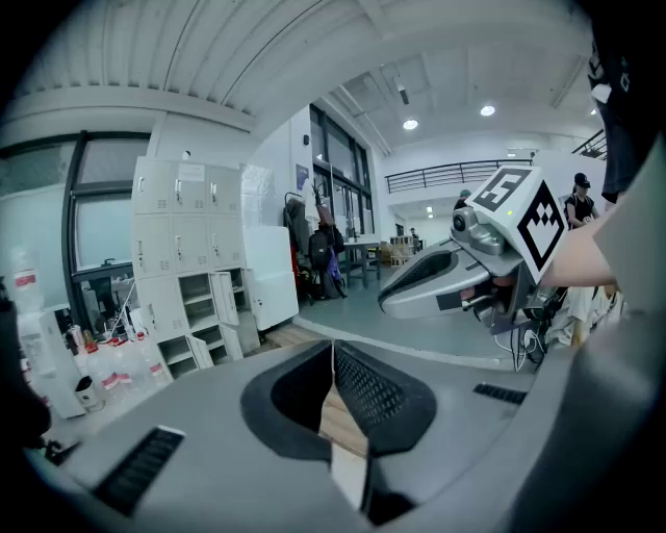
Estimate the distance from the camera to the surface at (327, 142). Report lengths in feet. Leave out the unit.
12

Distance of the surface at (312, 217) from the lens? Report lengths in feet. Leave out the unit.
7

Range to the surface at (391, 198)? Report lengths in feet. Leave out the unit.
23

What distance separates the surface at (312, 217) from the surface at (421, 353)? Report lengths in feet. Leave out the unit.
6

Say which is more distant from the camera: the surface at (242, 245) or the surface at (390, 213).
surface at (390, 213)

